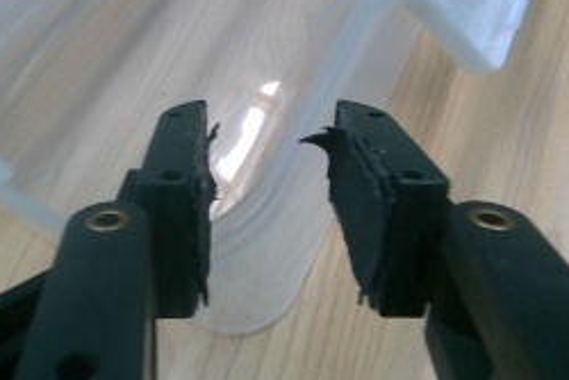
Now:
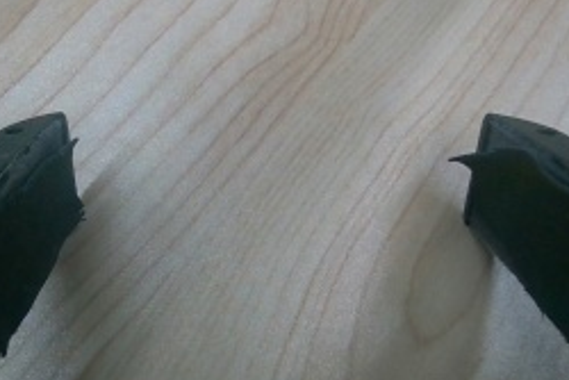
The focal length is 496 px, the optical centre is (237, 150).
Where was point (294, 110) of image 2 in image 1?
out of view
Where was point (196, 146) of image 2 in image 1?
out of view
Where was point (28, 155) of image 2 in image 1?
on the gripper
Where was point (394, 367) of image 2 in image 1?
out of view
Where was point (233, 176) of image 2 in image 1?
out of view
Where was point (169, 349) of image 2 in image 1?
out of view
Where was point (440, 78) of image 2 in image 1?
out of view
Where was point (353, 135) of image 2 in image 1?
out of view
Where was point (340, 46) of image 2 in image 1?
out of view
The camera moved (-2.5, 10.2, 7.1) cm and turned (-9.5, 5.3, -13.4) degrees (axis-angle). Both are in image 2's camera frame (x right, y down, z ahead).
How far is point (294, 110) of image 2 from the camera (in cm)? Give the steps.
Same point in image 1: out of view, so can't triangulate
Depth ≈ 11.1 cm
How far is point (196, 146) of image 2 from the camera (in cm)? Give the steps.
Same point in image 1: out of view, so can't triangulate
Depth ≈ 10.7 cm
